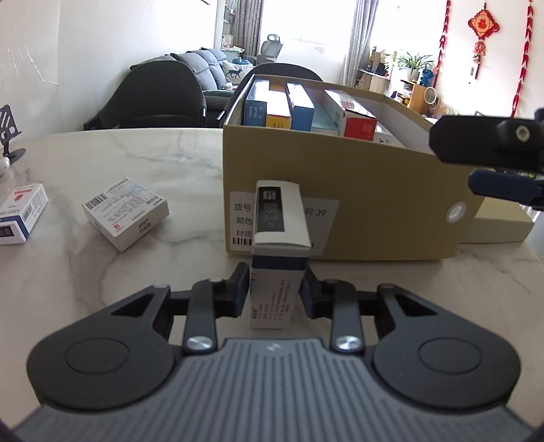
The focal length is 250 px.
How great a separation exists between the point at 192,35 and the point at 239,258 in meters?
2.742

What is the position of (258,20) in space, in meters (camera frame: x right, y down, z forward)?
(-0.268, -3.374, 3.586)

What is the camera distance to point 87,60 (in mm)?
676

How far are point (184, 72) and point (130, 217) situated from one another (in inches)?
37.82

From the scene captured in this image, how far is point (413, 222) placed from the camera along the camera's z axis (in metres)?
0.200

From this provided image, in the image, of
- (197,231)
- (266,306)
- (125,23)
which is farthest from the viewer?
(125,23)

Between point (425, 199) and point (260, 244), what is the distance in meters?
0.152

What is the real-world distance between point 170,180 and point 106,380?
0.302 metres

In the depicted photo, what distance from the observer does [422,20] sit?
2430mm

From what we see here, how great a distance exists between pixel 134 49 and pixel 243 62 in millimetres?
2148

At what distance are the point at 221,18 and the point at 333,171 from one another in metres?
4.081

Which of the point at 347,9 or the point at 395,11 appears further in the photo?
the point at 347,9

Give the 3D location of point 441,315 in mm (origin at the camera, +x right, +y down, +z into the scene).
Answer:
(55, 34, 63)

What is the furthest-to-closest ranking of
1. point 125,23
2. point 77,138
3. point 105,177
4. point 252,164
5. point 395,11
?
1. point 395,11
2. point 125,23
3. point 77,138
4. point 105,177
5. point 252,164

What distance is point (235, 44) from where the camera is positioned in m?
3.795

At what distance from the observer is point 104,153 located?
36.1 centimetres

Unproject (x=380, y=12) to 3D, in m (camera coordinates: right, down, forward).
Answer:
(2.054, -3.792, 3.408)

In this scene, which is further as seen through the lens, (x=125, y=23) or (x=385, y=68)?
(x=385, y=68)

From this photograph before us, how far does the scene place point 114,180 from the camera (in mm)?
299

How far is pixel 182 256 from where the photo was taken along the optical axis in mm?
218

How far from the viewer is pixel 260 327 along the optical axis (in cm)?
16.5

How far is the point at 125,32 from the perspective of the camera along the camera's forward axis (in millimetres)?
889

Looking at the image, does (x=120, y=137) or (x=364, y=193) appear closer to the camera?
(x=364, y=193)
